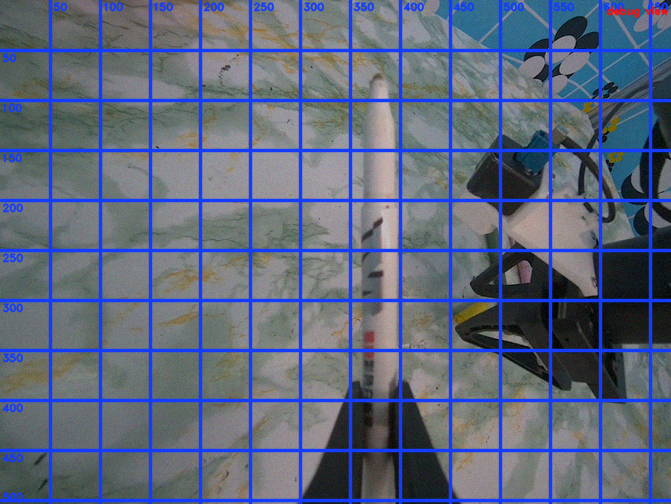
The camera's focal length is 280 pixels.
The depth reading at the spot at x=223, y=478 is 17.0 centimetres.
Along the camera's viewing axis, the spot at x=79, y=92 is 19.5 centimetres out.
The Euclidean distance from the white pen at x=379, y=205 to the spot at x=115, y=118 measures 20.7 centimetres.
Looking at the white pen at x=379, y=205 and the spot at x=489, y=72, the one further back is the spot at x=489, y=72.
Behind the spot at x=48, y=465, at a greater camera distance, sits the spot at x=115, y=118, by 4.7 centimetres.
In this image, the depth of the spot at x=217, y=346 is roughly 18.5 centimetres.
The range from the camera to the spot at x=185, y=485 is 16.4 centimetres.
